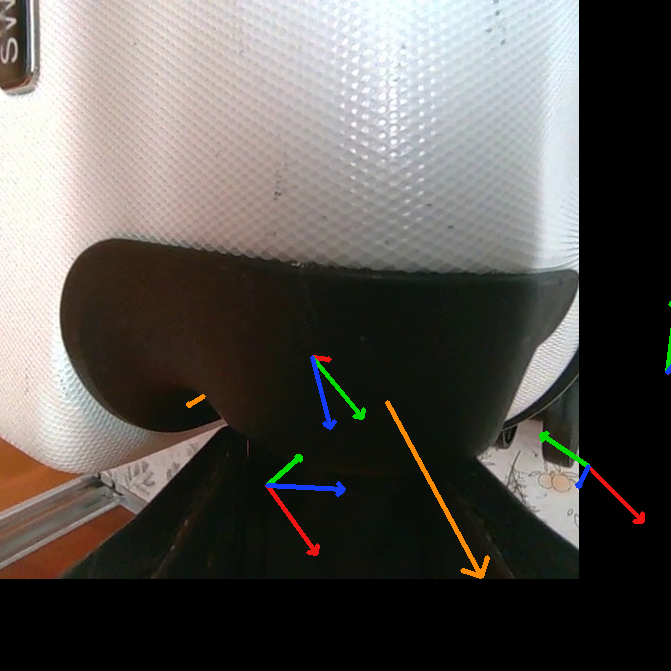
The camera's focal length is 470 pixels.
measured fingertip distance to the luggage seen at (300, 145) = 62 mm
